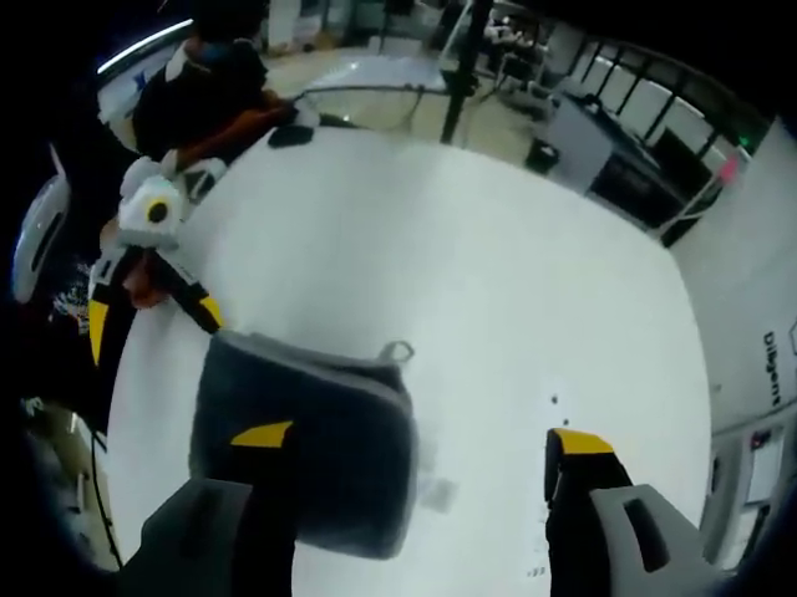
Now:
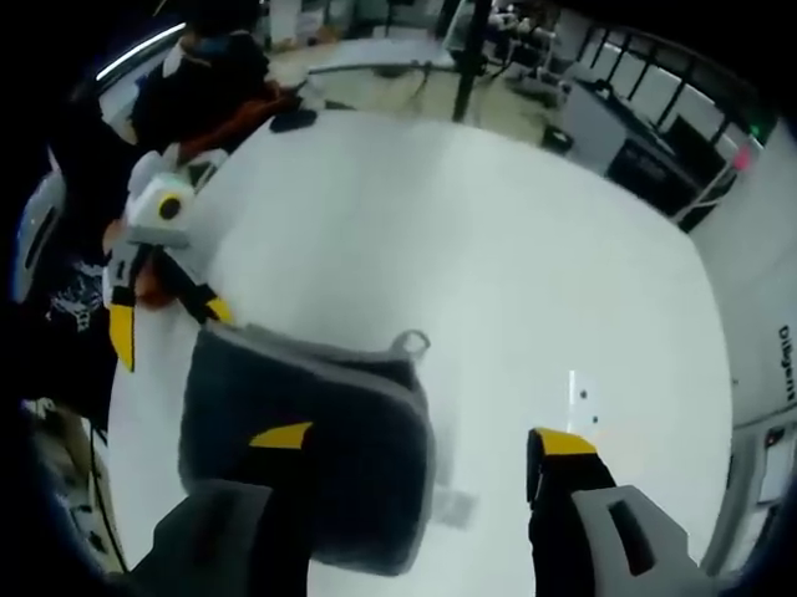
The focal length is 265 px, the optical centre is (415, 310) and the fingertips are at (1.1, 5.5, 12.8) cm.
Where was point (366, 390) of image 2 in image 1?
[356, 391]
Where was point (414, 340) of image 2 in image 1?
[400, 349]
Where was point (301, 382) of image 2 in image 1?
[301, 385]
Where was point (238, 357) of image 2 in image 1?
[247, 363]
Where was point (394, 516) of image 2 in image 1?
[382, 504]
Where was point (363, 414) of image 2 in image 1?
[354, 409]
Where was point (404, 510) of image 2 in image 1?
[391, 498]
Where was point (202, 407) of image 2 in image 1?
[213, 407]
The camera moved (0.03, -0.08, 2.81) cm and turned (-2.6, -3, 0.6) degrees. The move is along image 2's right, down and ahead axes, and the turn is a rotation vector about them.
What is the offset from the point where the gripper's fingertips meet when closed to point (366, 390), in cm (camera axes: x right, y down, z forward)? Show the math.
Same point in image 1: (356, 391)
Lens distortion: too large to triangulate
Depth by eye ≈ 16.9 cm
Right of the camera ≈ -3.3 cm
Down from the camera ≈ 5.3 cm
From the fingertips = (right, down, depth) - fingertips = (-3.3, 5.3, 16.9) - (1.1, 5.5, 12.8) = (-4.4, -0.2, 4.1) cm
Would closing now pinch that exact spot? no
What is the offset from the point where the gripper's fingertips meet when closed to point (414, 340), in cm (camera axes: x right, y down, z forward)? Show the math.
Same point in image 1: (400, 349)
Lens distortion: small
Without the rotation = (400, 349) rotated by (2.6, 3, -0.6) degrees = (414, 337)
Shift in y = 337 - 340 = -3 px, too small to triangulate
Depth by eye ≈ 24.3 cm
Right of the camera = (x - centre x) × depth / focal length = (414 - 415) × 24.3 / 265 = -0.1 cm
Down from the camera = (y - centre y) × depth / focal length = (340 - 310) × 24.3 / 265 = 2.8 cm
From the fingertips = (right, down, depth) - fingertips = (-0.1, 2.8, 24.3) - (1.1, 5.5, 12.8) = (-1.2, -2.7, 11.5) cm
Would closing now pinch that exact spot? no
